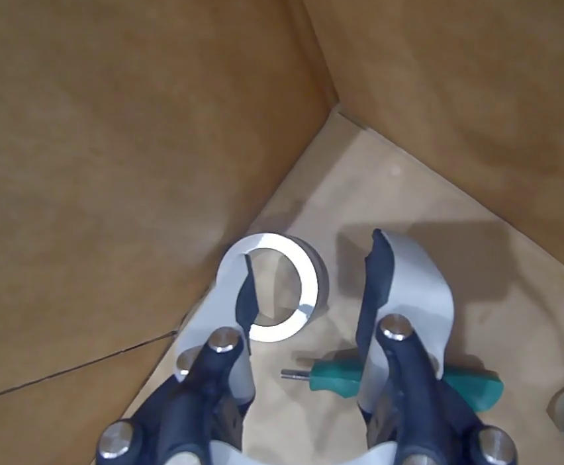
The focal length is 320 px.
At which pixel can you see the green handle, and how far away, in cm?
(333, 379), 13.5 cm

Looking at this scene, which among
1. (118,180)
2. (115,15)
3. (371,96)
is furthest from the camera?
(371,96)

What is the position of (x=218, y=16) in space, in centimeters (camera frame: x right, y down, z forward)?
(-1.5, -5.1, 7.8)

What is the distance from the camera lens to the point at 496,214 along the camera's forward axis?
0.13 metres

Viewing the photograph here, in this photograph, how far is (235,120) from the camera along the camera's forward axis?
0.11 metres

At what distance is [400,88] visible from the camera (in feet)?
0.32

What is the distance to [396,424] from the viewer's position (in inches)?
2.44

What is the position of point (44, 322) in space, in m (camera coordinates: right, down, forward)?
(-0.071, 0.027, 0.097)

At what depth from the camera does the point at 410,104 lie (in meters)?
0.10

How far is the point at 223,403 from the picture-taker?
0.242 feet

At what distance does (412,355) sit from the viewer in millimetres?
74

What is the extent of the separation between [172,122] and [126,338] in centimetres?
10.0

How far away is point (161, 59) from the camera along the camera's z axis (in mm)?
75

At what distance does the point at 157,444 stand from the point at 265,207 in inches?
4.53

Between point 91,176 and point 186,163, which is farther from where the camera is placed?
point 186,163

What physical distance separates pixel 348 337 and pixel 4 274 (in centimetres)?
12.5

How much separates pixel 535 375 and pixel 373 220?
9.8 cm

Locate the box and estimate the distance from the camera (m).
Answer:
(100,87), 0.069 m

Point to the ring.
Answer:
(306, 284)

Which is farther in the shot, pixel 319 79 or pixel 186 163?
pixel 319 79
